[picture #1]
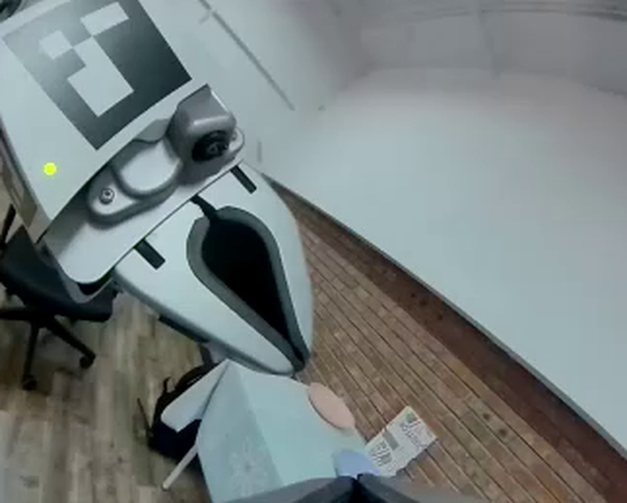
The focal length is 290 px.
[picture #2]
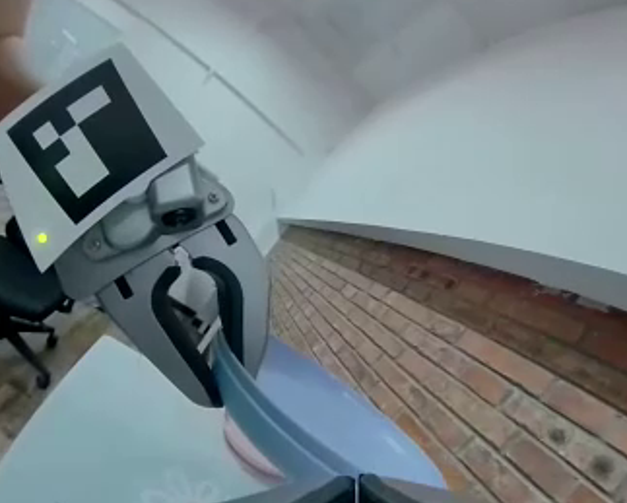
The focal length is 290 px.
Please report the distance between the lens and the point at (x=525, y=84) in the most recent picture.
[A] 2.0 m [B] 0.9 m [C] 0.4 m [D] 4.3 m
[B]
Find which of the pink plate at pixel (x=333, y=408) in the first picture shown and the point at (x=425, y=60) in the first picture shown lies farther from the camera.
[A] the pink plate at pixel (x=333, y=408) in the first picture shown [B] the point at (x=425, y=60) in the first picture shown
[B]
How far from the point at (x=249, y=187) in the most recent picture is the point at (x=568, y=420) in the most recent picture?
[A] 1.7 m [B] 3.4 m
[B]
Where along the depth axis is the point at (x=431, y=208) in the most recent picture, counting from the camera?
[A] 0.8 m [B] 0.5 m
[A]
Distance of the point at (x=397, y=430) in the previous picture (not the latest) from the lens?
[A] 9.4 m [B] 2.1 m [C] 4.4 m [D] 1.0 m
[D]
